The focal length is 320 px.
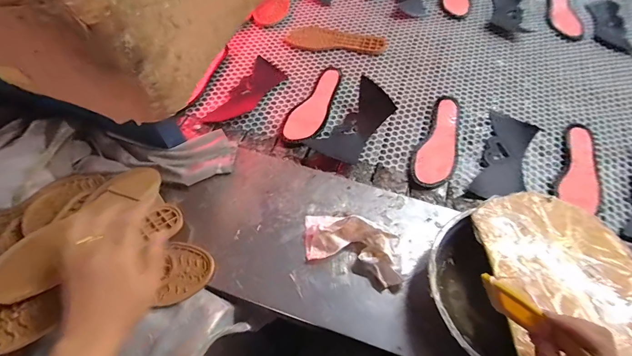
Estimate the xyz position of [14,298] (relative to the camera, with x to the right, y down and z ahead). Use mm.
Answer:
(-333, 133, 358)

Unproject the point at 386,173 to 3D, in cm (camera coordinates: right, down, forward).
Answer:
(13.0, -0.8, 59.5)

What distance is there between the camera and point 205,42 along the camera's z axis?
0.506 m

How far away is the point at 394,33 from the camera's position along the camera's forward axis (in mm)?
809

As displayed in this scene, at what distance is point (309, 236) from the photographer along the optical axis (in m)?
0.487

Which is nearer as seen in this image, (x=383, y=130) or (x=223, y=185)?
(x=223, y=185)

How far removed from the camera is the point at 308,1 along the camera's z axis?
2.878 feet

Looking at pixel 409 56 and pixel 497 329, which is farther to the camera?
pixel 409 56

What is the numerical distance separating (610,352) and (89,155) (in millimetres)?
691

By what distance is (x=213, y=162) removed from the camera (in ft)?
1.798

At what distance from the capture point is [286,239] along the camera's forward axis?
0.495 meters

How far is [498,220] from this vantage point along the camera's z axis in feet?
1.440

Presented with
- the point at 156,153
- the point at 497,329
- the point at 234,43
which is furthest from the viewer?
the point at 234,43

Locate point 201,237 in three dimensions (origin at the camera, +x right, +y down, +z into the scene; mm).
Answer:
(-175, 91, 495)

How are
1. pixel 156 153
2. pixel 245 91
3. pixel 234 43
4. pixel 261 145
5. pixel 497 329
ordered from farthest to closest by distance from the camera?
pixel 234 43 > pixel 245 91 > pixel 261 145 > pixel 156 153 > pixel 497 329

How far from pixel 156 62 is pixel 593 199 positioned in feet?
2.387

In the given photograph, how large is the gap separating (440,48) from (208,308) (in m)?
0.740

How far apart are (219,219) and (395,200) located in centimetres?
28.5

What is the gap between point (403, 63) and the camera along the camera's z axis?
2.466ft

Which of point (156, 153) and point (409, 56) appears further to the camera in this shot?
point (409, 56)

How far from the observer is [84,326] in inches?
12.15

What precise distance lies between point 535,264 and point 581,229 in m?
0.092

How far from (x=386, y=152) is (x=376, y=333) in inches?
12.59
